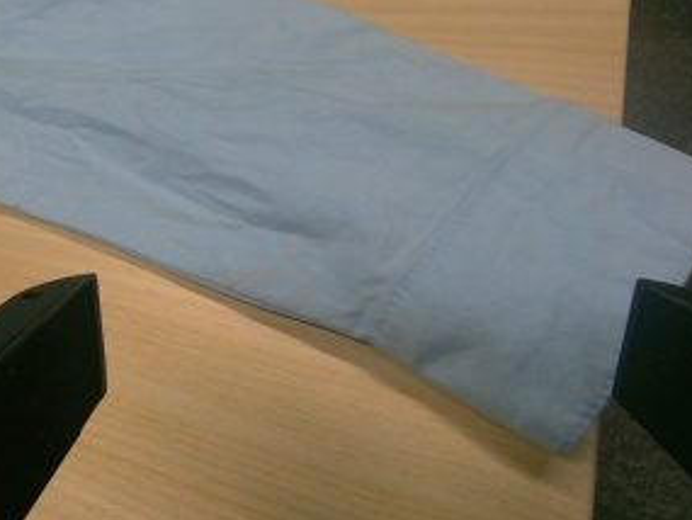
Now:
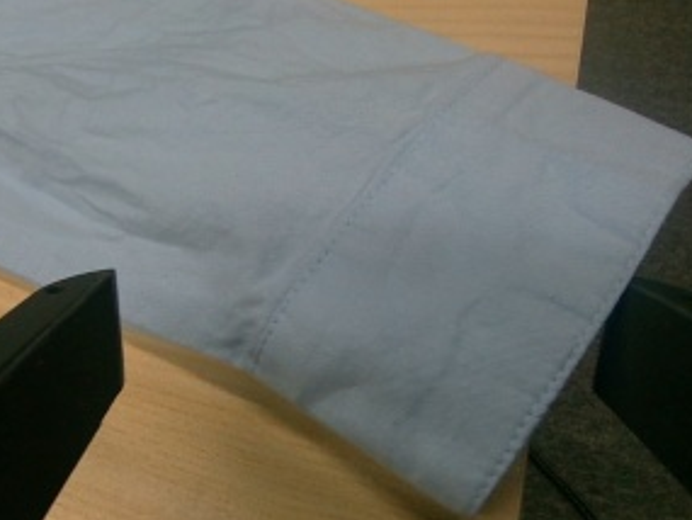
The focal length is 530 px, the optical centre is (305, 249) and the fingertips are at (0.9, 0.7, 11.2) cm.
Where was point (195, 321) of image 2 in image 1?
[319, 297]
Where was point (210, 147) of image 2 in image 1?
[327, 155]
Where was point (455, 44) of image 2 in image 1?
[523, 89]
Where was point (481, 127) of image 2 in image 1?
[561, 154]
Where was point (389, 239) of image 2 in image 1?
[492, 235]
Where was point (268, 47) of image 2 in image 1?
[366, 78]
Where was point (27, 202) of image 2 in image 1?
[148, 194]
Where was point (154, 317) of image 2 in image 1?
[278, 293]
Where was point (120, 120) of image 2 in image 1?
[240, 128]
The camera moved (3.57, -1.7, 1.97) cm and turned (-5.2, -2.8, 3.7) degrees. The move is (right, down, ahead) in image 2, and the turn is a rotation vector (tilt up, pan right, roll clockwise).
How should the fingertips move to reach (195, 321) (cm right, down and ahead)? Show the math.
Match in image 1: (319, 297)
Lens distortion: small
With the camera's turn undone = (319, 297) rotated by (5.2, 2.8, -3.7) degrees = (346, 247)
Disparity in x = 346 − 195 = 151 px
Pixels from centre = 346 − 305 = 41 px
Depth = (focal length × move right − pixels from centre × move ahead) / disparity = (530 × 3.57 − 41 × 1.97) / 151 = (1892.1 − 80.77) / 151 = 1811.33 / 151 = 12.0 cm
Right of the camera = (x − centre x) × depth / focal length = (195 − 305) × 12.0 / 530 = -2.5 cm
Down from the camera = (y − centre y) × depth / focal length = (321 − 249) × 12.0 / 530 = 1.6 cm
From the fingertips = (right, down, depth) − fingertips = (-2.5, 1.6, 12.0) − (0.9, 0.7, 11.2) = (-3.4, 0.9, 0.8) cm
If I closed now, would that point be between the fingertips? maybe
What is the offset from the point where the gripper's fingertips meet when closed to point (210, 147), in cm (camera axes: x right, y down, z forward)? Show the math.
Match in image 1: (327, 155)
Lens distortion: small
With the camera's turn undone = (327, 155) rotated by (5.2, 2.8, -3.7) degrees = (346, 102)
Disparity in x = 346 − 210 = 136 px
Pixels from centre = 346 − 305 = 41 px
Depth = (focal length × move right − pixels from centre × move ahead) / disparity = (530 × 3.57 − 41 × 1.97) / 136 = (1892.1 − 80.77) / 136 = 1811.33 / 136 = 13.3 cm
Right of the camera = (x − centre x) × depth / focal length = (210 − 305) × 13.3 / 530 = -2.4 cm
Down from the camera = (y − centre y) × depth / focal length = (147 − 249) × 13.3 / 530 = -2.6 cm
From the fingertips = (right, down, depth) − fingertips = (-2.4, -2.6, 13.3) − (0.9, 0.7, 11.2) = (-3.3, -3.3, 2.1) cm
If I closed now, would that point be between the fingertips? no
